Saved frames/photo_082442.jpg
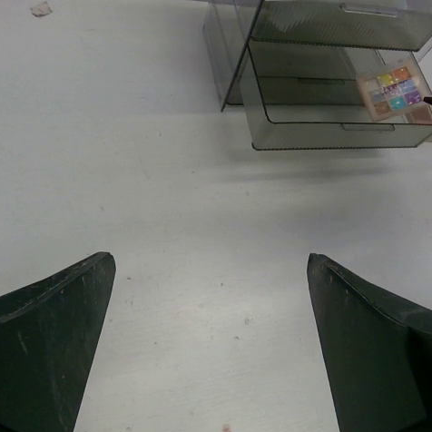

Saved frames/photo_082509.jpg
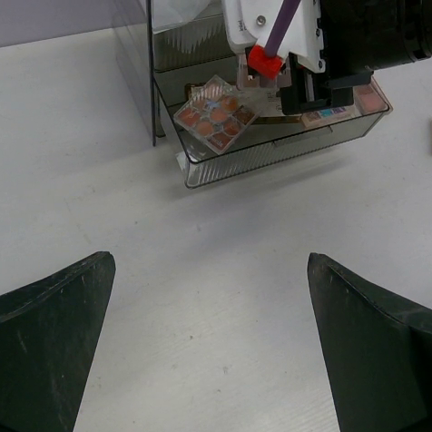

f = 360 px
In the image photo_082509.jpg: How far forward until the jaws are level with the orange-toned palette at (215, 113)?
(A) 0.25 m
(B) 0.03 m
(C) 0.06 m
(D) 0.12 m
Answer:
A
